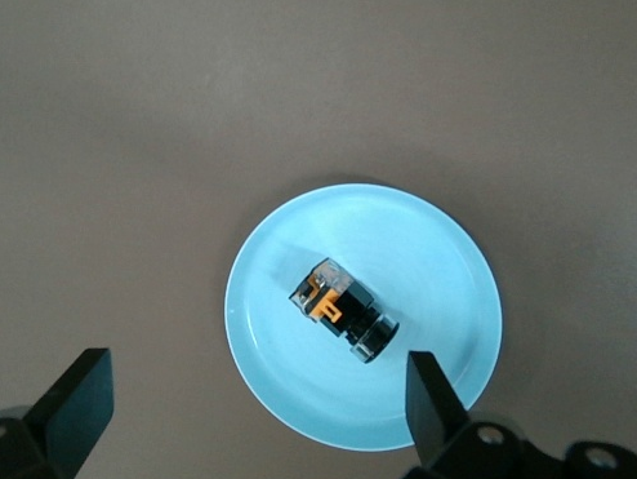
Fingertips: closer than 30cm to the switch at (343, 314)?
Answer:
yes
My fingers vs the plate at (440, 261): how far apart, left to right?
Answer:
11.1cm to the right
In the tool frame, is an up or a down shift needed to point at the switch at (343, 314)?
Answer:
down
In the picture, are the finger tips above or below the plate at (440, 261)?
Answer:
below
